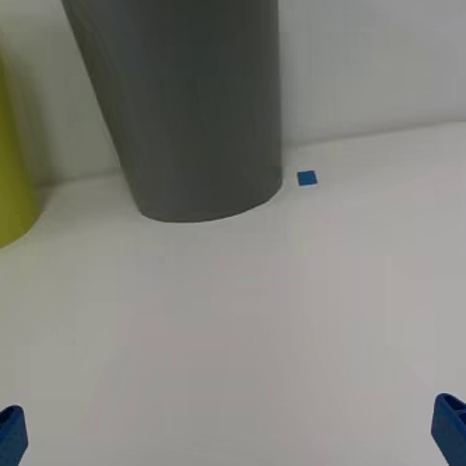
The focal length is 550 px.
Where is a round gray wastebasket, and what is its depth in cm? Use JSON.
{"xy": [186, 74], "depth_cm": 45.2}
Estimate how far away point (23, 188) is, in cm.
56.2
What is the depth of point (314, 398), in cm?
30.4
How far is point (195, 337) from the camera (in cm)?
36.9
